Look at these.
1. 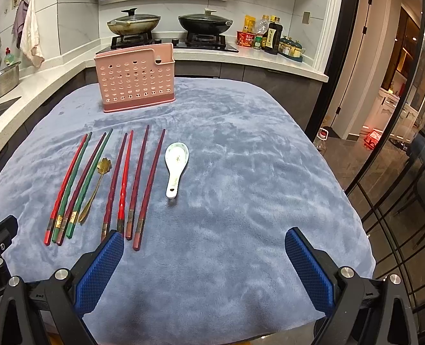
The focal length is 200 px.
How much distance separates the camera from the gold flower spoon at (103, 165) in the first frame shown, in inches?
11.4 in.

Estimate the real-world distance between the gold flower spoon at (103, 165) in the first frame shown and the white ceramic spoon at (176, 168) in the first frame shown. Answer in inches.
4.8 in.

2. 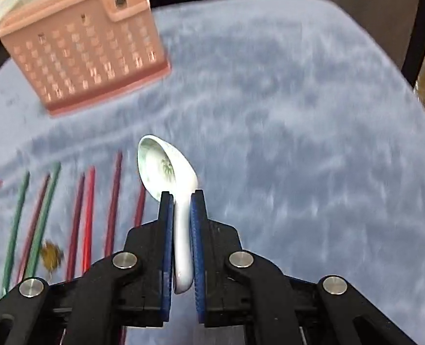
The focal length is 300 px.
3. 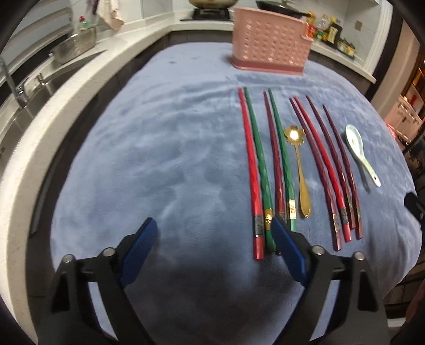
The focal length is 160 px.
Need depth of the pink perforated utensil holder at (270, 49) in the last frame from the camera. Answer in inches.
10.2 in.

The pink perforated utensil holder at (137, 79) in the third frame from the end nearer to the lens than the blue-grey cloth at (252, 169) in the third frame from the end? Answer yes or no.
No.

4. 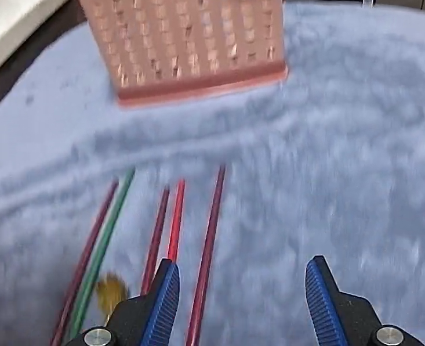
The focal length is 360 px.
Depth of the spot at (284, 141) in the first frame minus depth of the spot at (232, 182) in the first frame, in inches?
3.6 in.

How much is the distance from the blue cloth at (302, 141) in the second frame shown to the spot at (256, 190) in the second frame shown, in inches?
2.8 in.

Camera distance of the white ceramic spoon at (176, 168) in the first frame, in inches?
11.7 in.

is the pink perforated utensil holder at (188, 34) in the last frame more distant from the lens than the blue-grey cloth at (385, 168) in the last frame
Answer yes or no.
Yes.

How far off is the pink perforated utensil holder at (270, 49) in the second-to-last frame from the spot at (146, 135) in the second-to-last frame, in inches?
12.1 in.

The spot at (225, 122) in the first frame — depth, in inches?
16.3 in.

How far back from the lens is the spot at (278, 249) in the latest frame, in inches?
9.3 in.

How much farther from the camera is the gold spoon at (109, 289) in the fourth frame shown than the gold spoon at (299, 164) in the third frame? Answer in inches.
2.3 in.

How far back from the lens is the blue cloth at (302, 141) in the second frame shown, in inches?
11.3 in.

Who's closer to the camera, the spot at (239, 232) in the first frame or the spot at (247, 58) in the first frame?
The spot at (239, 232) in the first frame.

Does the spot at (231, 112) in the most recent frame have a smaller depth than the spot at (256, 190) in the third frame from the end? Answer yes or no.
No.

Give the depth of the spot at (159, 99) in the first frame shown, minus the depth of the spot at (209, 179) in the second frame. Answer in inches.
7.2 in.

